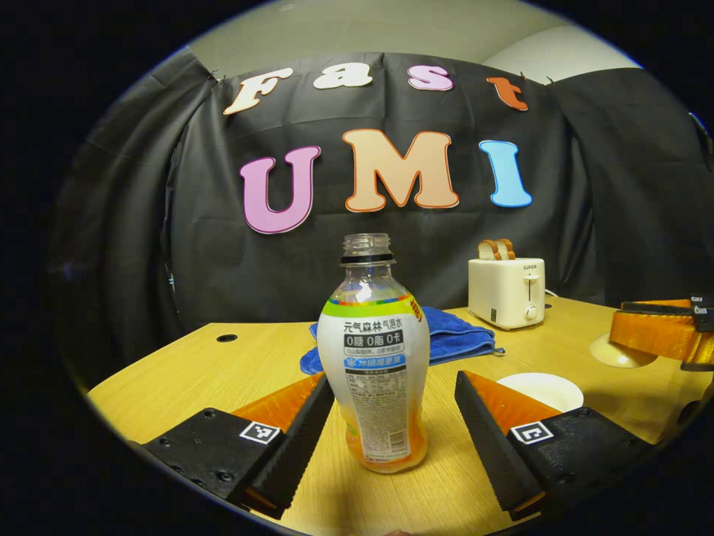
Relative to the camera, the spot at (269, 267) sits at a depth of 63.9 cm.
The distance between the lens and the spot at (424, 345) is 11.3 cm.
Along the camera's viewing axis, the spot at (280, 271) is 64.3 cm out.
A string stretched from the spot at (280, 271) to the spot at (383, 224) would measure 32.6 cm.
